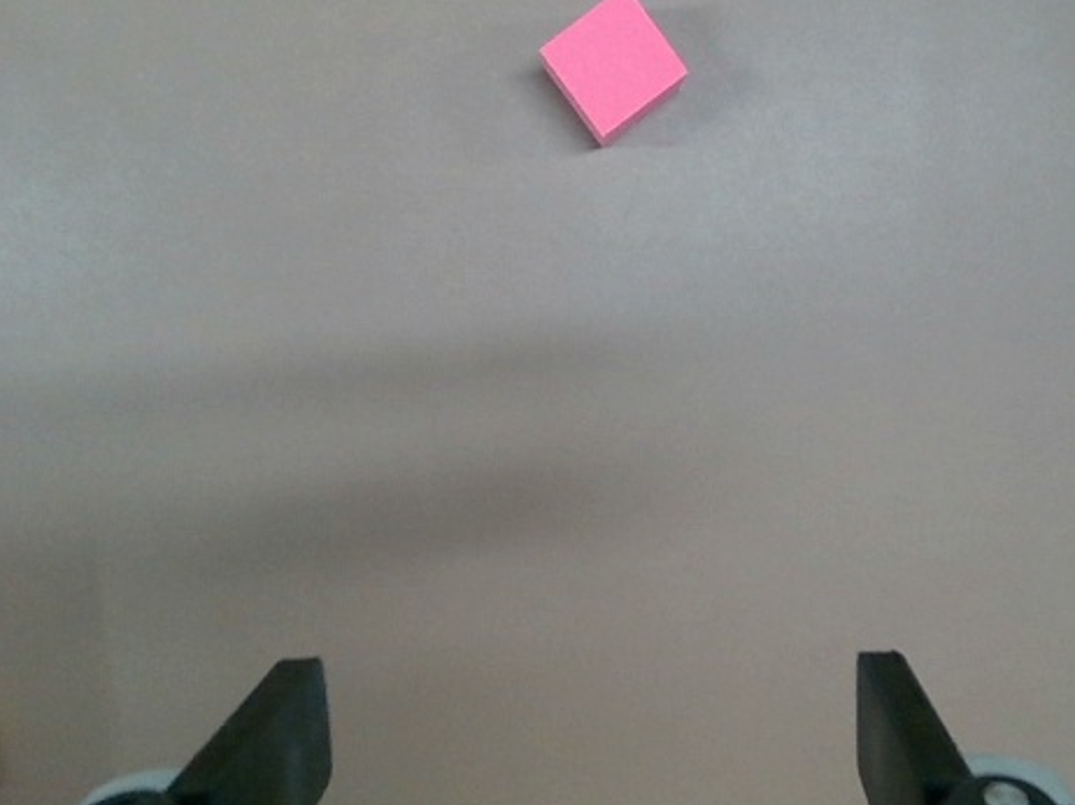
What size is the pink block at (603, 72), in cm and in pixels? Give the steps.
Real span ≈ 6.2 cm
Edges: (568, 99), (659, 30)
Span in the image = √((659 - 568)² + (99 - 30)²) = 114 px
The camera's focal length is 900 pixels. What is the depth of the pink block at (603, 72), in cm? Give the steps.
Distance from the camera = focal length · real span / span in the image = 900 · 6.2 / 114 = 48.9 cm
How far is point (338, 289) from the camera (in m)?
0.56
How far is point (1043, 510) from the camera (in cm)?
58.9
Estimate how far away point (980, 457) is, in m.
0.58
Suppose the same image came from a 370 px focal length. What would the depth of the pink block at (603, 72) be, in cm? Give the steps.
Distance from the camera = focal length · real span / span in the image = 370 · 6.2 / 114 = 20.1 cm
